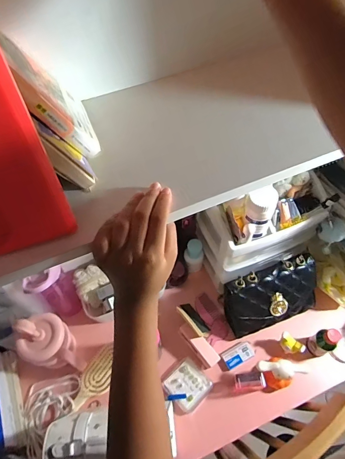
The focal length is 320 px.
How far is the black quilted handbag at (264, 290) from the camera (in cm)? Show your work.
Opposite edges: (224, 313), (316, 276)
True span ≈ 21.9 cm
Apparent span = √((316 - 224)² + (313 - 276)²) = 99 px
Depth = focal length · true span / apparent span = 320 · 21.9 / 99 = 70.8 cm
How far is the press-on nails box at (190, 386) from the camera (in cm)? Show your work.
Opposite edges: (170, 371), (201, 402)
True span ≈ 9.3 cm
Apparent span = √((201 - 170)² + (402 - 371)²) = 44 px
Depth = focal length · true span / apparent span = 320 · 9.3 / 44 = 67.6 cm
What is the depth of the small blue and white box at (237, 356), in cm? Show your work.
Opposite edges: (222, 366), (253, 348)
True span ≈ 7.9 cm
Apparent span = √((253 - 222)² + (366 - 348)²) = 36 px
Depth = focal length · true span / apparent span = 320 · 7.9 / 36 = 70.2 cm
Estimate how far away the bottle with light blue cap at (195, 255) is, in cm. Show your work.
Opposite edges: (191, 239), (196, 271)
True span ≈ 8.0 cm
Apparent span = √((196 - 191)² + (271 - 239)²) = 32 px
Depth = focal length · true span / apparent span = 320 · 8.0 / 32 = 80.0 cm
